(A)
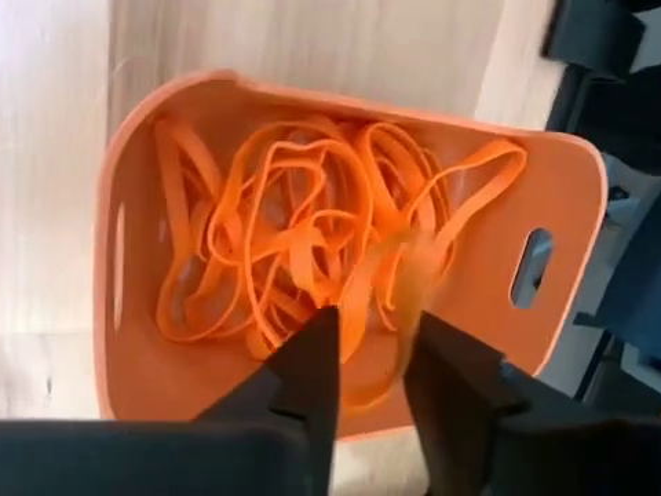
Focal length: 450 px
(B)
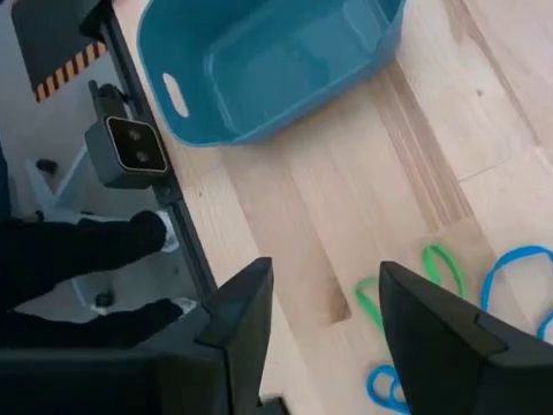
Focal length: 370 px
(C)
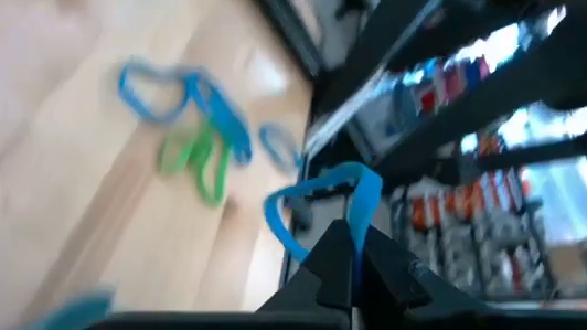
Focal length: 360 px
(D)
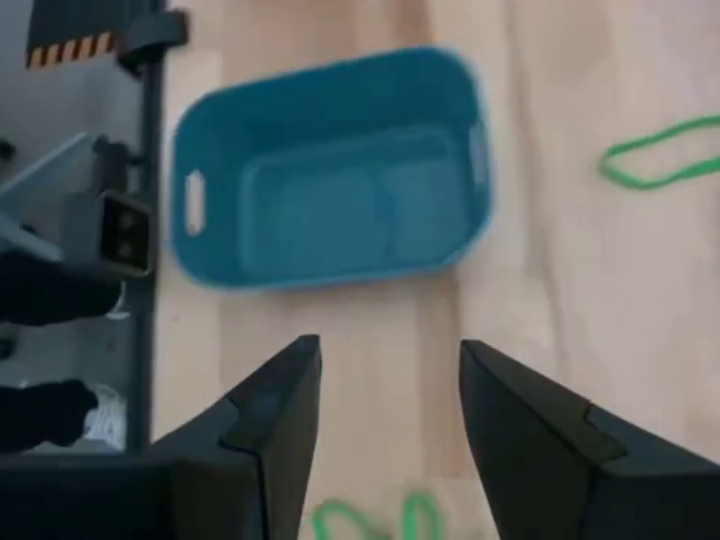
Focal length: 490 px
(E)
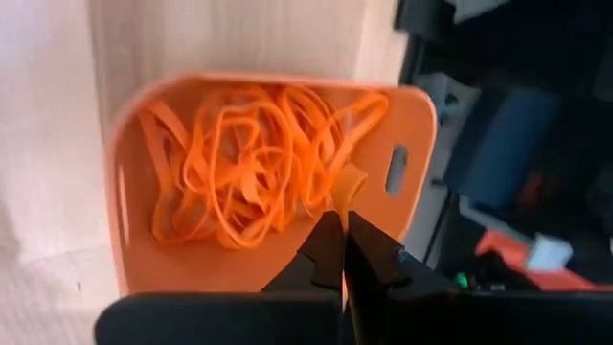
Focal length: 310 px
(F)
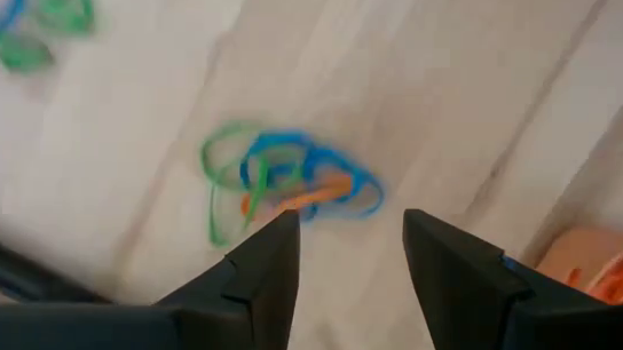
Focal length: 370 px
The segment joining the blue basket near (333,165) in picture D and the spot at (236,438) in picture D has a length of 24 centimetres.
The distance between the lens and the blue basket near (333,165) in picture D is 29 centimetres.
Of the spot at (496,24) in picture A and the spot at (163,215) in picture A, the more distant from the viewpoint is the spot at (496,24) in picture A.
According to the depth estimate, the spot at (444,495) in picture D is 24 centimetres from the camera.
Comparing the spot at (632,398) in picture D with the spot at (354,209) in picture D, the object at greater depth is the spot at (354,209) in picture D.
